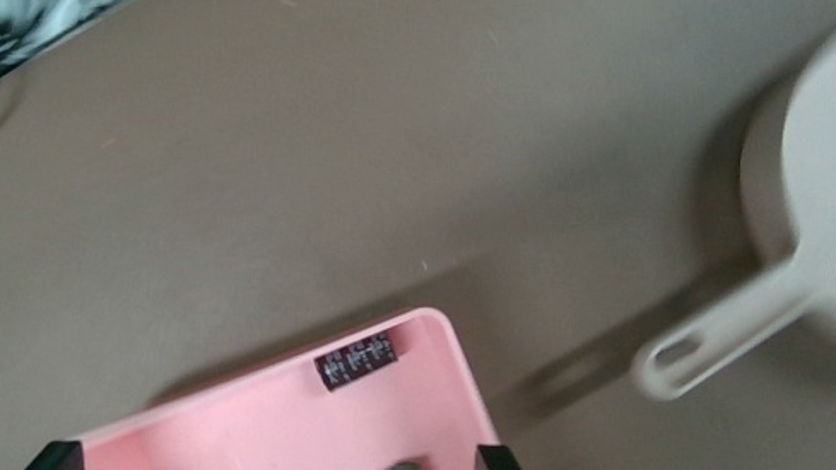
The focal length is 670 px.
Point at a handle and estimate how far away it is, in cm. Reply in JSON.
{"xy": [763, 306], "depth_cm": 40.6}
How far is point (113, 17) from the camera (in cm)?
48.6
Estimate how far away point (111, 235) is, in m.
0.484
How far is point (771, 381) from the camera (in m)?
0.450
